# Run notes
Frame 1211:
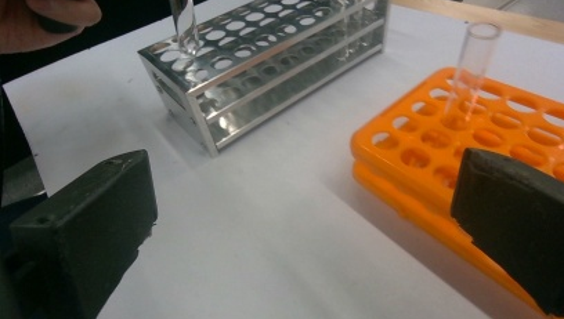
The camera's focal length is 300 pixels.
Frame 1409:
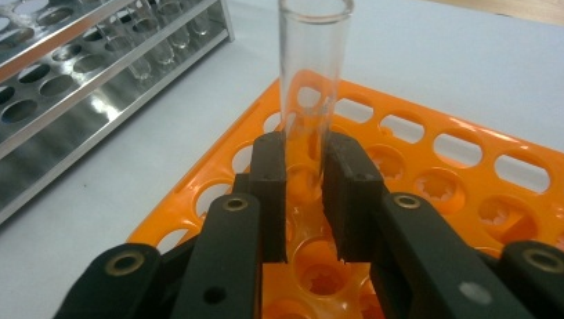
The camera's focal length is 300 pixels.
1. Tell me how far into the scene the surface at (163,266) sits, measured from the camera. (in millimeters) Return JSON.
{"answer_mm": 63}
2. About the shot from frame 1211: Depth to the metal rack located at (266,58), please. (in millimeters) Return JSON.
{"answer_mm": 253}
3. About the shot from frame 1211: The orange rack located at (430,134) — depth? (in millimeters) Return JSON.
{"answer_mm": 199}
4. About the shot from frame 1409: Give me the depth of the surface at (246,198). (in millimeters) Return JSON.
{"answer_mm": 75}
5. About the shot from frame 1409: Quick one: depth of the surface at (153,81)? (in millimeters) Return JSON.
{"answer_mm": 215}
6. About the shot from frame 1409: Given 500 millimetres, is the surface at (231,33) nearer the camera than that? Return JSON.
{"answer": true}
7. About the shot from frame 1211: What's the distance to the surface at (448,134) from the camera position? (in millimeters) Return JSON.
{"answer_mm": 195}
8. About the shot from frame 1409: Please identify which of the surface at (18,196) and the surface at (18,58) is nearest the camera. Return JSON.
{"answer": "surface at (18,58)"}
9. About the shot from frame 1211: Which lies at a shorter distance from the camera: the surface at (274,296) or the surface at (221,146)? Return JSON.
{"answer": "surface at (274,296)"}
